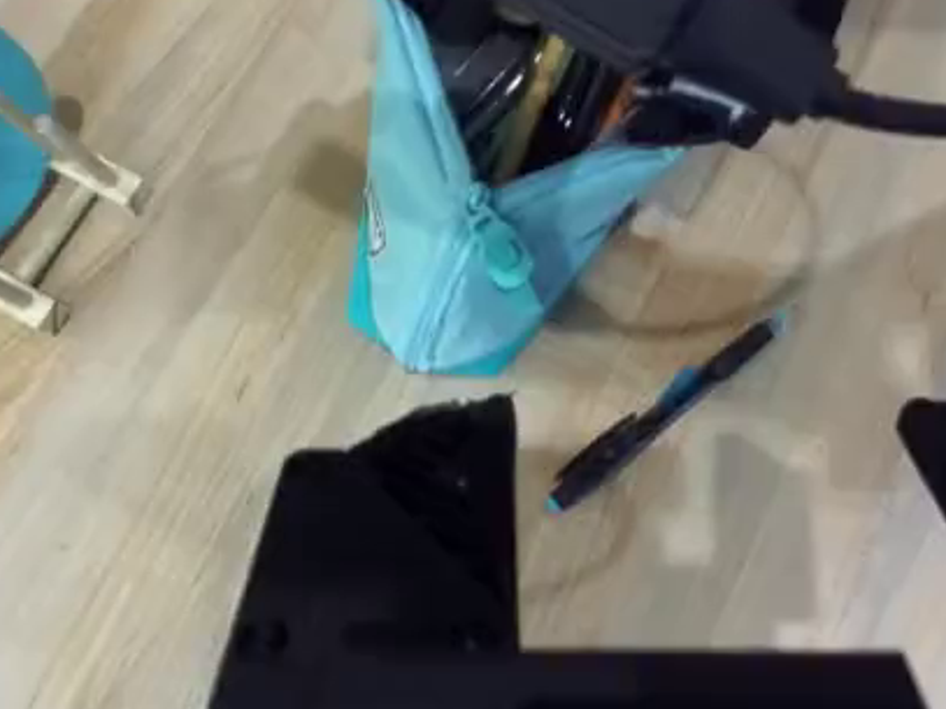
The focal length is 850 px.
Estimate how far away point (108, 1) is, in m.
0.430
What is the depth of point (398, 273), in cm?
34.3
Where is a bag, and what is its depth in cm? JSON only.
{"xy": [475, 252], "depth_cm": 30.5}
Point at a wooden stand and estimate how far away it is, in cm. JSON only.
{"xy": [1, 287], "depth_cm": 35.7}
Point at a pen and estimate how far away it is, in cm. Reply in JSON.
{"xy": [610, 452], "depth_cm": 37.9}
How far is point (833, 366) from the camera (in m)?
0.398
